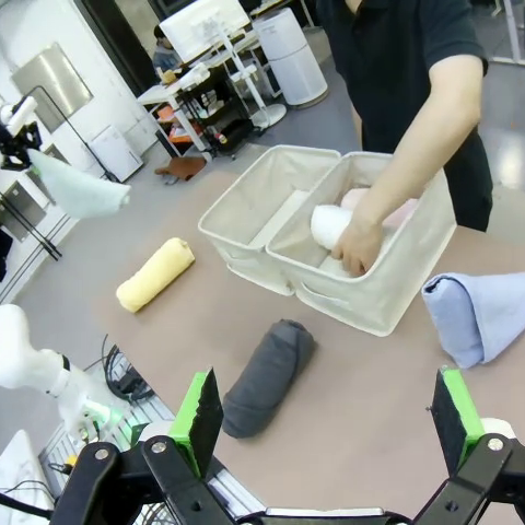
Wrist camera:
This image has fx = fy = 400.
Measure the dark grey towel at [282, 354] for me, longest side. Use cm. Approximately 21.0 cm
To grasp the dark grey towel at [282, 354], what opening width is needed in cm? Approximately 7.5 cm
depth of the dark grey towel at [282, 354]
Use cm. Approximately 61.5 cm
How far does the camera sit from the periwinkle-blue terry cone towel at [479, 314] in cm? Approximately 46.8 cm
